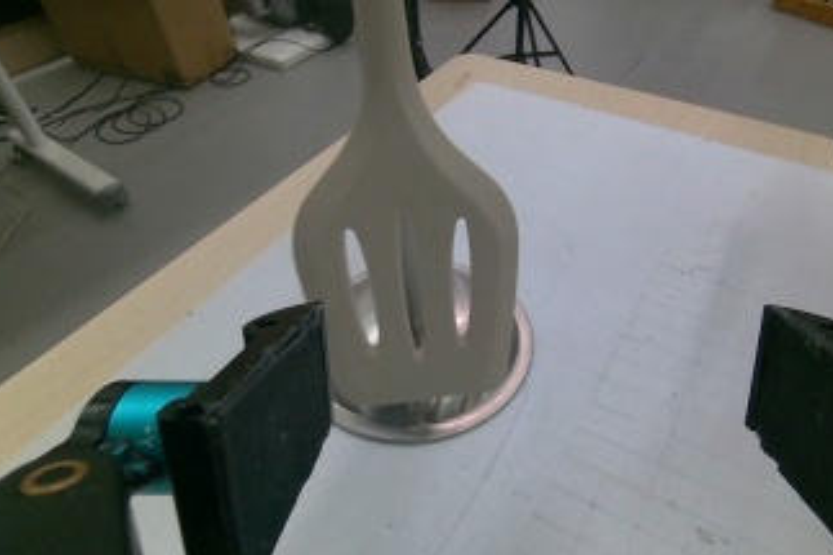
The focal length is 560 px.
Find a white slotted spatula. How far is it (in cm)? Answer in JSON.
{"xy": [395, 194], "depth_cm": 21.0}
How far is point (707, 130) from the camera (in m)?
0.567
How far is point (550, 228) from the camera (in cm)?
43.9
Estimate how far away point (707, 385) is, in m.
0.339
